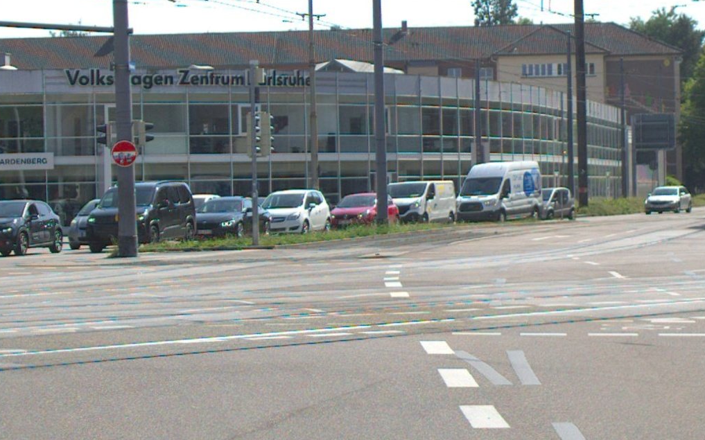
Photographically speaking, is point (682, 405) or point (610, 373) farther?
point (610, 373)

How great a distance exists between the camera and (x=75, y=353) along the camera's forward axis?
71.8ft

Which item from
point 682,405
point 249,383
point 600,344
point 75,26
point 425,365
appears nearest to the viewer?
point 682,405

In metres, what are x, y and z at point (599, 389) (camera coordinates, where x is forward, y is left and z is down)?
(18.61, -1.93, 1.32)

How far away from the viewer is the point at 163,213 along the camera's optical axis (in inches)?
2469

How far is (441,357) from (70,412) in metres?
5.31

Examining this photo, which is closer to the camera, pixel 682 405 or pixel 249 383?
pixel 682 405

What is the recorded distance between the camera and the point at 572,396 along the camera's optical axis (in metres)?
18.1

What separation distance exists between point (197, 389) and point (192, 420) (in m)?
2.29

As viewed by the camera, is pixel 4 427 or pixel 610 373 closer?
pixel 4 427

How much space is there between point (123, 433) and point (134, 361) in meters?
5.41

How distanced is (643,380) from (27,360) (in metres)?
5.57

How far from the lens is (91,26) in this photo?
5587 cm

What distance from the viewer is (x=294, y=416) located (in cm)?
1654

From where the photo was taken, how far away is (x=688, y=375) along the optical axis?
19.7 meters

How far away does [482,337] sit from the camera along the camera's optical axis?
77.4 feet

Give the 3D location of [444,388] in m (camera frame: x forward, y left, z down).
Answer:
(18.67, -0.72, 1.32)

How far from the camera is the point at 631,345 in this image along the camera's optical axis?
2265 cm

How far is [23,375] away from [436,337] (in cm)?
537

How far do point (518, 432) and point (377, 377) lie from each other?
3879 millimetres

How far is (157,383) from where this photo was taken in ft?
62.7

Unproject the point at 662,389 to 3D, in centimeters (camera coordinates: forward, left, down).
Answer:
(1852, -241, 131)

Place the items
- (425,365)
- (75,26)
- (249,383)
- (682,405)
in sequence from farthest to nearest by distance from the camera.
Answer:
1. (75,26)
2. (425,365)
3. (249,383)
4. (682,405)
